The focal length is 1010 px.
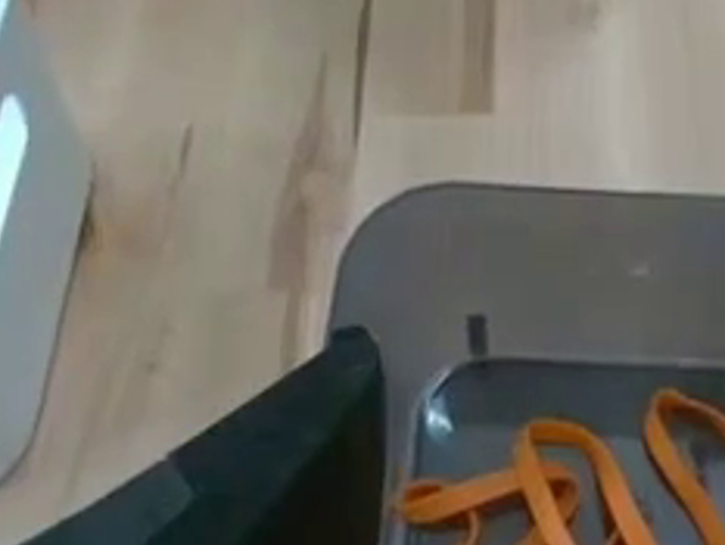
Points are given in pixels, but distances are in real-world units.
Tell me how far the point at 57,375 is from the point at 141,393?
2.6 cm

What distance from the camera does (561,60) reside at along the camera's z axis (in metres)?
0.33

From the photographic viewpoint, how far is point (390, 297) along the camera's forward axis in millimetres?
240

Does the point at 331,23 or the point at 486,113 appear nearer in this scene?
the point at 486,113

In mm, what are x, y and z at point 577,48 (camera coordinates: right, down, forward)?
(73, -76, 330)

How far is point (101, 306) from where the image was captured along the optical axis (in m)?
0.31

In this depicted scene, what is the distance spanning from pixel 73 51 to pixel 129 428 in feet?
0.46

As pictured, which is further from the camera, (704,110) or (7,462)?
(704,110)

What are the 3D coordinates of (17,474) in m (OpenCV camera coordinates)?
(-0.092, 0.054, 0.292)

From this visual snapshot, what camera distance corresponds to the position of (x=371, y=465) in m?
0.10

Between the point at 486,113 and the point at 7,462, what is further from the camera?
the point at 486,113

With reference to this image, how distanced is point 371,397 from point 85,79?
0.938 ft

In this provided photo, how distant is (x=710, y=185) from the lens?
0.30m

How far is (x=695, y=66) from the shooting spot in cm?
32.0

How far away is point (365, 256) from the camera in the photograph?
222mm

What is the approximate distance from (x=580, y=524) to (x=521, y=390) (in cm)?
3.9

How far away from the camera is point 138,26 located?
1.180 ft

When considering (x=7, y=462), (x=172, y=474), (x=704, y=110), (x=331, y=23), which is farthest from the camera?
(x=331, y=23)

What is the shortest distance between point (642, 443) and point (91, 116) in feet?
0.68

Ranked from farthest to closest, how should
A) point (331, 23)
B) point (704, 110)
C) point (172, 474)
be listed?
point (331, 23) → point (704, 110) → point (172, 474)

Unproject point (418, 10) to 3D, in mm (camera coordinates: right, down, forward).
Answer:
(20, -91, 346)

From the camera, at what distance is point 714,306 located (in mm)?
246

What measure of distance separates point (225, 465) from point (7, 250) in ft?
0.69
